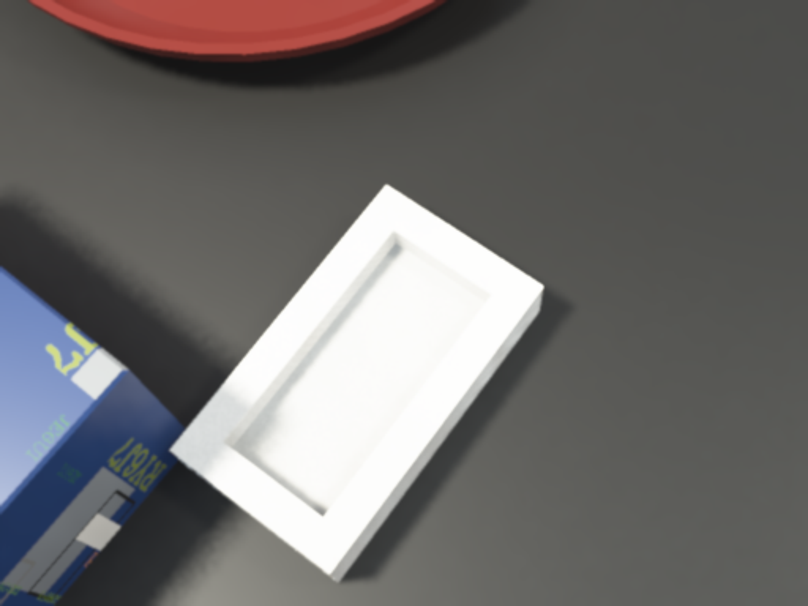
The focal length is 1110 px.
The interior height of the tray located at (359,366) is 8 millimetres.
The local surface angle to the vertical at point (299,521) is 90 deg.
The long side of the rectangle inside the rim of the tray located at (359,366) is 64 millimetres.
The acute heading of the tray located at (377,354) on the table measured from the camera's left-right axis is 53 deg.
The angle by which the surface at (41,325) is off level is 0 deg.
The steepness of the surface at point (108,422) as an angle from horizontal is 90 deg.
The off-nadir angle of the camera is 21 deg.
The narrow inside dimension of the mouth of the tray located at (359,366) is 29 millimetres.
